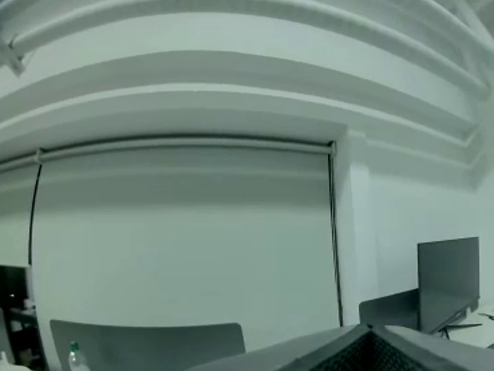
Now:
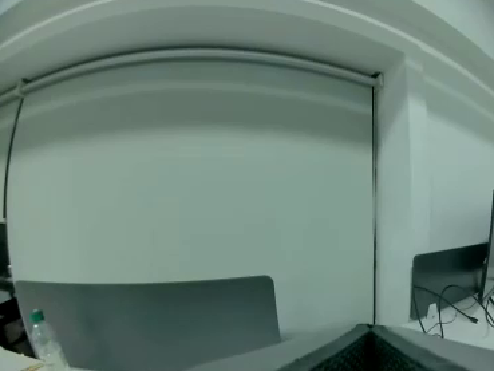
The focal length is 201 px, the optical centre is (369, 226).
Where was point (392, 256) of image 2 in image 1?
[349, 301]
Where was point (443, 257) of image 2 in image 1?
[391, 301]
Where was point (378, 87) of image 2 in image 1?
[332, 154]
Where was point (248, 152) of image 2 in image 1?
[225, 223]
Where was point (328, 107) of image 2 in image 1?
[289, 179]
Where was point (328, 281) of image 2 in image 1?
[297, 325]
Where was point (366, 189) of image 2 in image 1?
[326, 244]
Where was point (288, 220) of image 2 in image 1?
[260, 275]
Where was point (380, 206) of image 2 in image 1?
[339, 258]
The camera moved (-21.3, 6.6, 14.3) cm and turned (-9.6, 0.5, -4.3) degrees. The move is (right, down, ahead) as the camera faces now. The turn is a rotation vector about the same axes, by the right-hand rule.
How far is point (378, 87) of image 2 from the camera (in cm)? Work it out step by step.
In image 1: (332, 154)
Lens distortion: too large to triangulate
Depth by eye ≈ 82.3 cm
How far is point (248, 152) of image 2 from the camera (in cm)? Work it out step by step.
In image 1: (225, 223)
Lens distortion: too large to triangulate
Depth by eye ≈ 61.5 cm
